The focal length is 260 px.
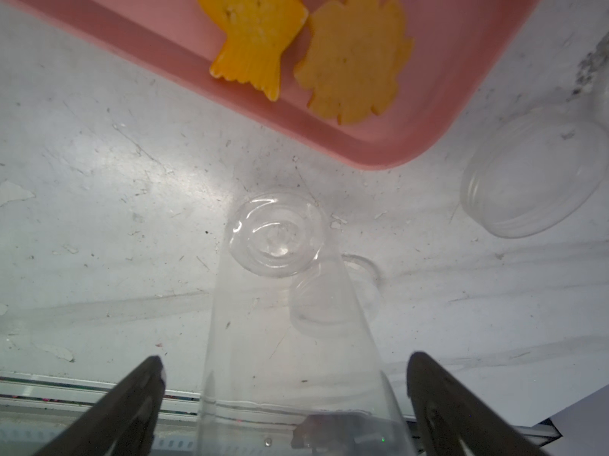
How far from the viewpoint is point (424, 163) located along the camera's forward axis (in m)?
0.146

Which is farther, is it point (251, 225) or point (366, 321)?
point (366, 321)

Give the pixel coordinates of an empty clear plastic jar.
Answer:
(279,315)

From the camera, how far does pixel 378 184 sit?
0.149 meters

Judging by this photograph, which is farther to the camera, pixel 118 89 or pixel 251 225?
pixel 251 225

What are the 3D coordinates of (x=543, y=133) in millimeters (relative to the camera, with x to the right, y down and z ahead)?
(126, -47, 146)

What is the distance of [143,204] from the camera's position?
0.133 meters

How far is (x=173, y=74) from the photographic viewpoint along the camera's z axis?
0.305 feet

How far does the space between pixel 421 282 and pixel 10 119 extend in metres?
0.252

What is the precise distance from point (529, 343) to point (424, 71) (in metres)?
0.281

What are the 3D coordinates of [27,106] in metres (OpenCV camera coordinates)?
(-0.121, -0.050, 0.101)

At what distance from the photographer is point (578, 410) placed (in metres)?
0.414

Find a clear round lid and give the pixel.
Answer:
(536, 178)

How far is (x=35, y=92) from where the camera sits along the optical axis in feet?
0.325

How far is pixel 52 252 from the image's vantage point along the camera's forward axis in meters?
0.141

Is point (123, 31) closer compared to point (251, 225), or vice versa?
point (123, 31)

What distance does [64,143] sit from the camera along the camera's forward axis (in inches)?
4.38

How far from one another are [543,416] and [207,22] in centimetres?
56.2

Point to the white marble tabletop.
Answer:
(82, 197)

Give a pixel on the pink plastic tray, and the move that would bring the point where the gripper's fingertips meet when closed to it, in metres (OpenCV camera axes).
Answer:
(358, 154), offset (0.032, -0.082, 0.029)

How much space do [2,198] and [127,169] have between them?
0.068 metres
